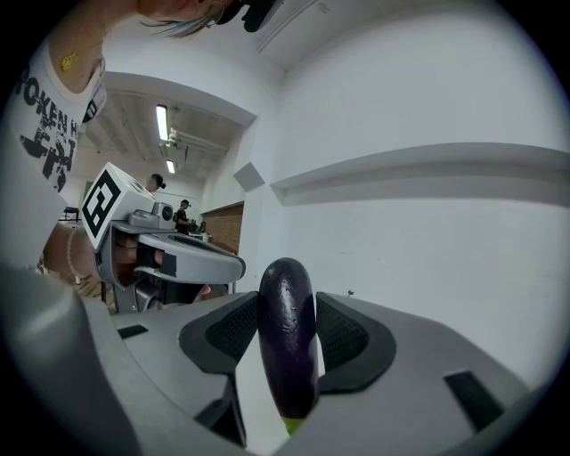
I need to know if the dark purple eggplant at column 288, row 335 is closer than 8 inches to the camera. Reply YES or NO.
YES

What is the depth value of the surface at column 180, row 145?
110.1 inches.

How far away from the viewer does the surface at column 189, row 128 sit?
I'd estimate 96.1 inches.

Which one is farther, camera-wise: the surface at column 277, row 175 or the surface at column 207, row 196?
That's the surface at column 207, row 196.

